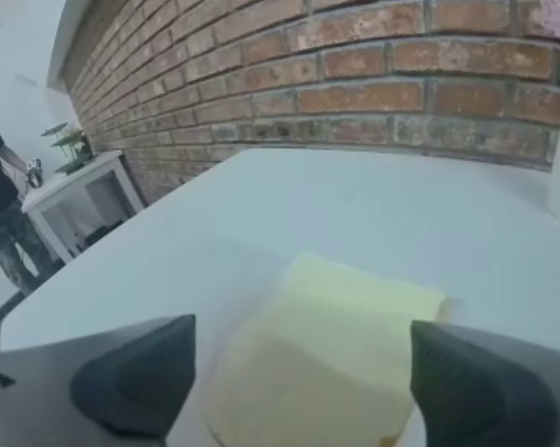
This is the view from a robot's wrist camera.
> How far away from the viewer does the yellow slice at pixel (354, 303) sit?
Approx. 0.182 meters.
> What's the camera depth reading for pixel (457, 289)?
Approx. 0.160 meters.
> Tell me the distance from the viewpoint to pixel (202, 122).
Approx. 0.628 meters.
